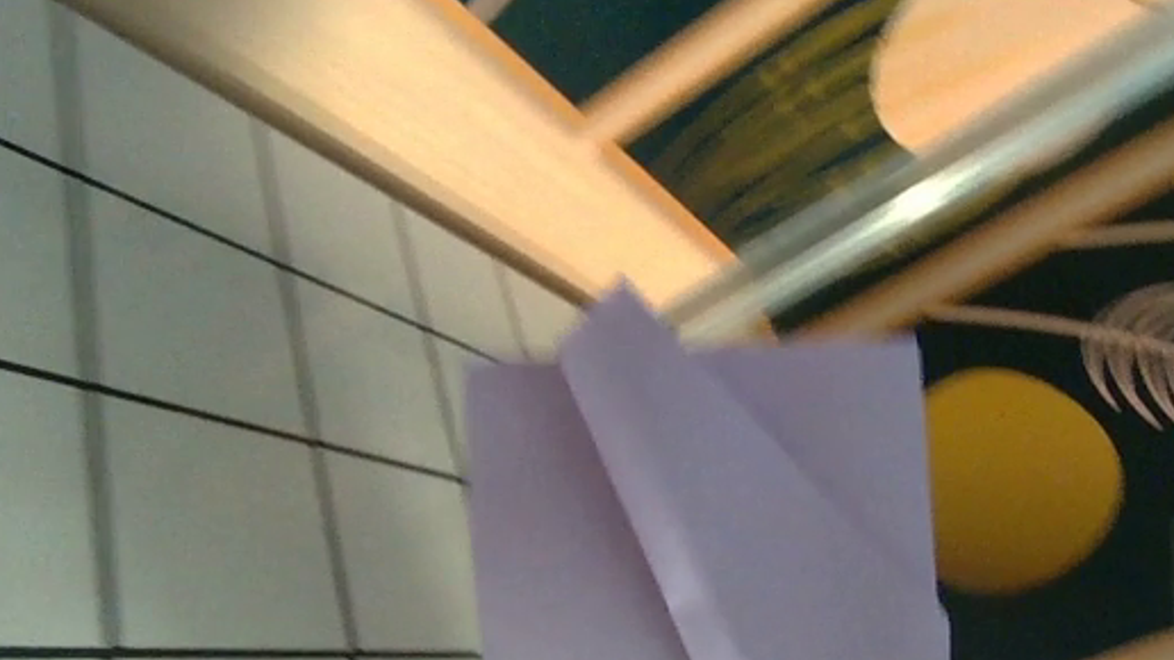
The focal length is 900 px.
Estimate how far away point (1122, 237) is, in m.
0.71
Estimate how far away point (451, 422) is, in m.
0.51
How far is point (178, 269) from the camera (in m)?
0.38
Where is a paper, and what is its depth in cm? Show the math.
Pixel: (717, 633)
Endpoints: (485, 656), (945, 643)
Apparent span = sqrt((945 - 485)^2 + (656 - 643)^2) = 460 px
Real span ≈ 10.0 cm
Distance from the camera = focal length * real span / apparent span = 900 * 10.0 / 460 = 19.6 cm
